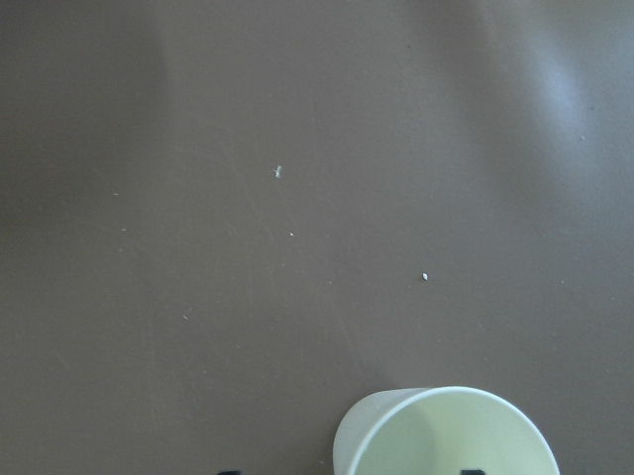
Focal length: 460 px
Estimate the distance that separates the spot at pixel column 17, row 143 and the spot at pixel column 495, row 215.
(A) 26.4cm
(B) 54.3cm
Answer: A
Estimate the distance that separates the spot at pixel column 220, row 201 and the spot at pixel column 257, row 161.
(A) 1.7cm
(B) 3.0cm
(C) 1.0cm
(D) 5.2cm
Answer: B
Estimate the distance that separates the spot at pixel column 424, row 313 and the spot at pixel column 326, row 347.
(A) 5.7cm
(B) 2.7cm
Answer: A
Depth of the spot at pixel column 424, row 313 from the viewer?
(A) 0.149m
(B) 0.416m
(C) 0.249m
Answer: C
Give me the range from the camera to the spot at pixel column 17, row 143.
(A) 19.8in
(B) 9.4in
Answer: B
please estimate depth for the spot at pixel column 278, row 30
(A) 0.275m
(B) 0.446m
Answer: A
